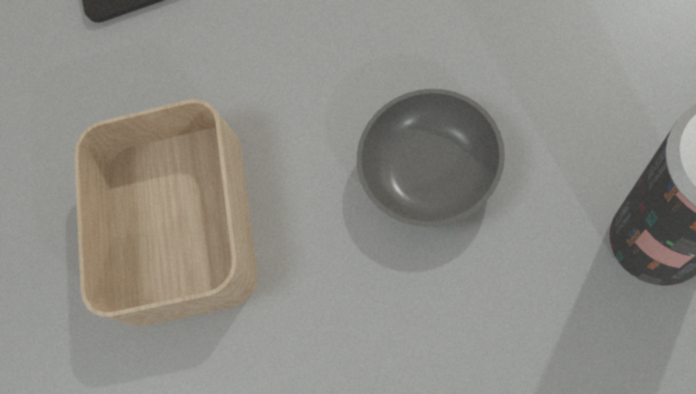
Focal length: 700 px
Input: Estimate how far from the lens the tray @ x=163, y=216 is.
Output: 44.6 cm
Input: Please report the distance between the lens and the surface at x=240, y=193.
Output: 42.9 cm
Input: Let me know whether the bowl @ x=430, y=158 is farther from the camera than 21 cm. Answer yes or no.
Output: Yes
